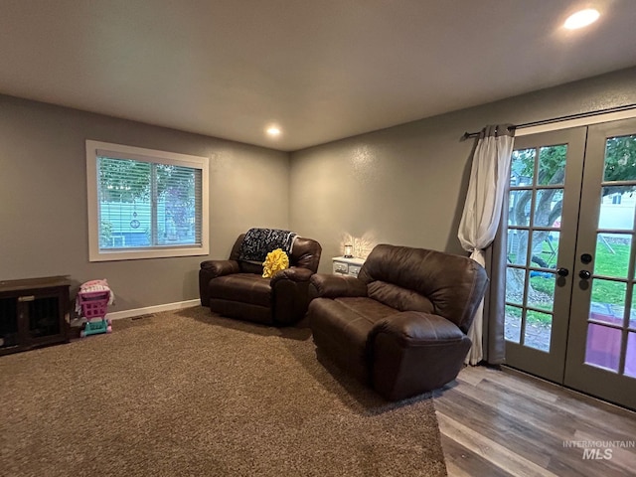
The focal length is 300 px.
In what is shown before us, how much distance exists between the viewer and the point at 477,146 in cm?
276

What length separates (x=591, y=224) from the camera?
2.23m

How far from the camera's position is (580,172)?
7.46ft

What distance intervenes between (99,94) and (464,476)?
393cm

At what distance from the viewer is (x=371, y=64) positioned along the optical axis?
2135 mm

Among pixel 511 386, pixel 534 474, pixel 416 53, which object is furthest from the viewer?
pixel 511 386

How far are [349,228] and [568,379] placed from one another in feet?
8.78

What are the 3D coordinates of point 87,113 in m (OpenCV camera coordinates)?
(-2.50, -1.36, 3.28)

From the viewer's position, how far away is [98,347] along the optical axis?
2.87m

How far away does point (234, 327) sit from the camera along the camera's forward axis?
11.2 feet

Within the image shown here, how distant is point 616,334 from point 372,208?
8.08ft

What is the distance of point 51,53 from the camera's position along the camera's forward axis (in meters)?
2.06

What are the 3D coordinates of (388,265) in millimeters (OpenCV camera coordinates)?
(689, 269, 2973)

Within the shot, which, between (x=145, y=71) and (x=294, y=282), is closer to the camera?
(x=145, y=71)

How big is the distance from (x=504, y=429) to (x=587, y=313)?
1150 mm

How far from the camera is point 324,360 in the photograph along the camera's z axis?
106 inches

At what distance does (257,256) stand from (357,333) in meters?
2.29

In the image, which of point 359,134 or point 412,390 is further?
point 359,134

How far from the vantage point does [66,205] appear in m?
3.21

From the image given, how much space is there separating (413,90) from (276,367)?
2605 millimetres

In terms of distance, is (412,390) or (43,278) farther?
(43,278)

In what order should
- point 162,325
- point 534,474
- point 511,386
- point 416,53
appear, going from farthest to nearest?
point 162,325 > point 511,386 > point 416,53 > point 534,474

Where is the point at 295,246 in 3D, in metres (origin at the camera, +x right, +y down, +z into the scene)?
(-0.29, 0.11, 3.98)
